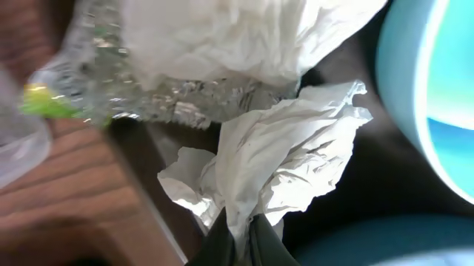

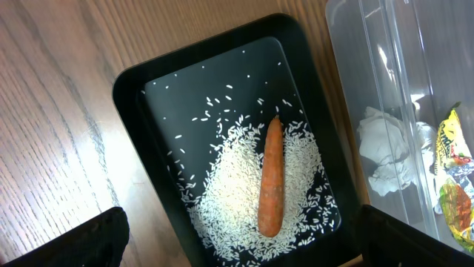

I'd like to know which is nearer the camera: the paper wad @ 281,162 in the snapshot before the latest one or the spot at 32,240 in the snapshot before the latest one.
paper wad @ 281,162 in the snapshot before the latest one
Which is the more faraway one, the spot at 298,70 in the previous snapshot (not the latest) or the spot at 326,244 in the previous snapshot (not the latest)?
spot at 326,244 in the previous snapshot (not the latest)
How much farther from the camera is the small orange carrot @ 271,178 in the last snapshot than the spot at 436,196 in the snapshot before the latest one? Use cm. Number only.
11.6
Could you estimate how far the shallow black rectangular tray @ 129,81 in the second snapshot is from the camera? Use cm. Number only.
22.8
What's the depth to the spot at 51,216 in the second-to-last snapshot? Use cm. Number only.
14.6
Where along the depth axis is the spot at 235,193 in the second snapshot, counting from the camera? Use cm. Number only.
27.5
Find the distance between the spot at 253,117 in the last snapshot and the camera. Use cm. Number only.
26.9
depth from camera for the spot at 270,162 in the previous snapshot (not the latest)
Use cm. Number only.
8.9
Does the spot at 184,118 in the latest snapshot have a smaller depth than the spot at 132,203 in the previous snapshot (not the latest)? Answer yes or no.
no
